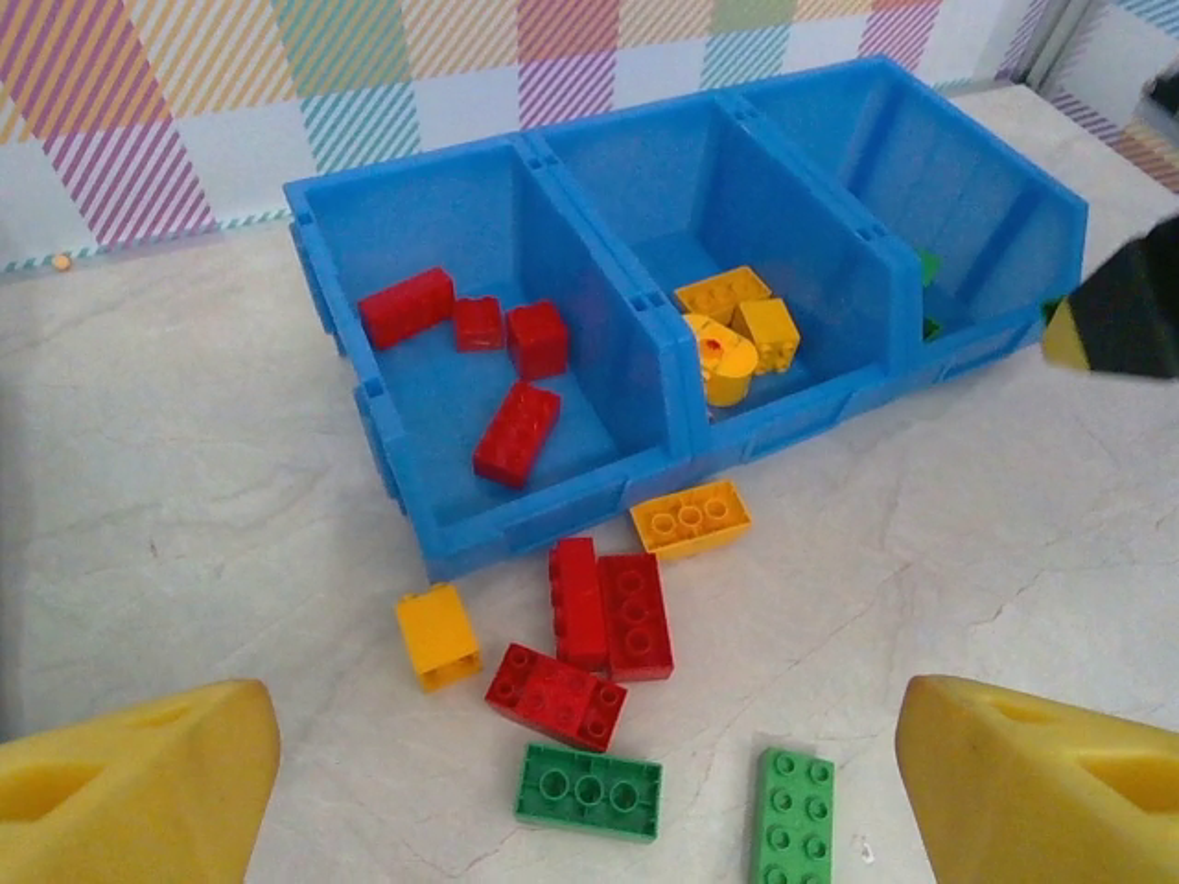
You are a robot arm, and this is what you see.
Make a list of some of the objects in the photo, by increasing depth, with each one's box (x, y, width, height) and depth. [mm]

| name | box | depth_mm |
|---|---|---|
| green toy brick | [750, 748, 85, 136] | 319 |
| green toy brick | [516, 744, 145, 98] | 331 |
| red toy brick | [486, 643, 140, 108] | 347 |
| yellow toy brick | [396, 584, 87, 108] | 350 |
| red toy brick | [599, 554, 75, 127] | 367 |
| red toy brick | [549, 538, 59, 134] | 370 |
| yellow toy brick | [630, 481, 122, 79] | 411 |
| blue plastic bin | [287, 59, 800, 521] | 416 |
| red toy brick | [473, 381, 87, 107] | 427 |
| red toy brick | [507, 300, 62, 81] | 459 |
| yellow toy brick | [683, 313, 74, 94] | 462 |
| red toy brick | [357, 267, 98, 83] | 479 |
| yellow toy brick | [731, 298, 69, 76] | 483 |
| red toy brick | [453, 297, 52, 55] | 490 |
| yellow toy brick | [676, 267, 96, 59] | 511 |

